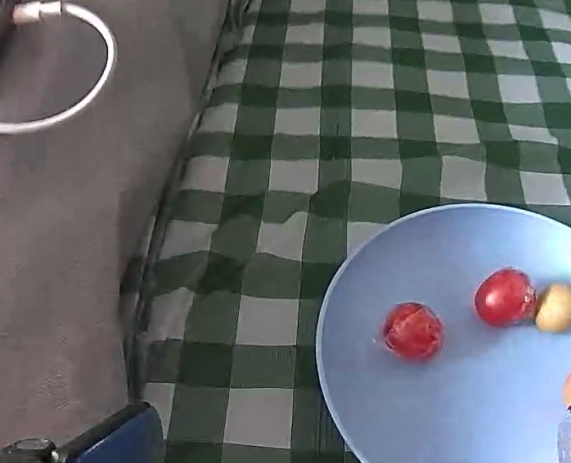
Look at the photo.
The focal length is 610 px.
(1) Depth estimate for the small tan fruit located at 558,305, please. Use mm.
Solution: 303
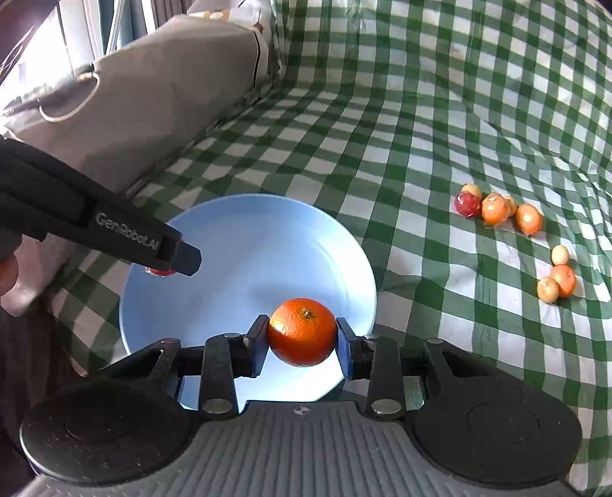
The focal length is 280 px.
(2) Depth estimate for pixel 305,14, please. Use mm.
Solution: 425
